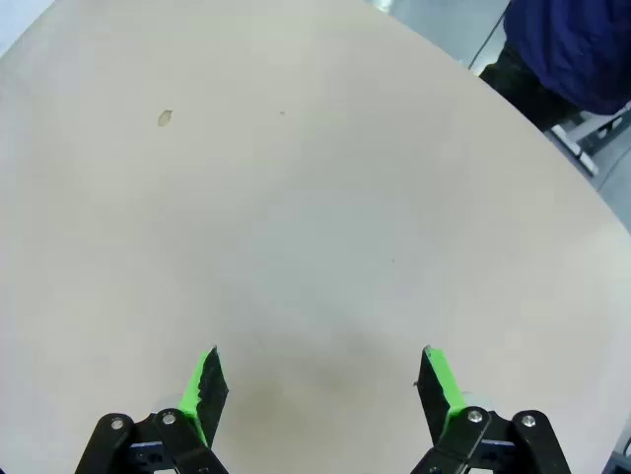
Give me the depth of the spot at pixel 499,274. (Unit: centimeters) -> I'd estimate 27.9 cm.
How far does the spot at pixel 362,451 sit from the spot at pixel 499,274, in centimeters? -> Somewhere around 18.3 cm.
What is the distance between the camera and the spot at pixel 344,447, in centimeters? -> Roughly 23.8 cm from the viewpoint.
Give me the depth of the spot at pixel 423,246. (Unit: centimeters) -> Estimated at 27.3 cm.
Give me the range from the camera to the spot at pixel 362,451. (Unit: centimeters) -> Around 23.9 cm.
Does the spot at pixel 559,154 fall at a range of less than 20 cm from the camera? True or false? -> False.
